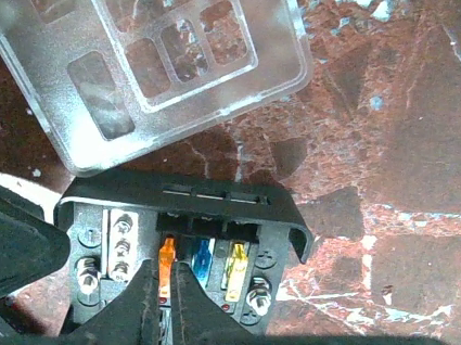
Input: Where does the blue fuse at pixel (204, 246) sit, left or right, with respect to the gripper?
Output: Right
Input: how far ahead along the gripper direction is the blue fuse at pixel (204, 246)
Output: 0.7 centimetres
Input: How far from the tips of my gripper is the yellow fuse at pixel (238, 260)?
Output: 3.0 centimetres
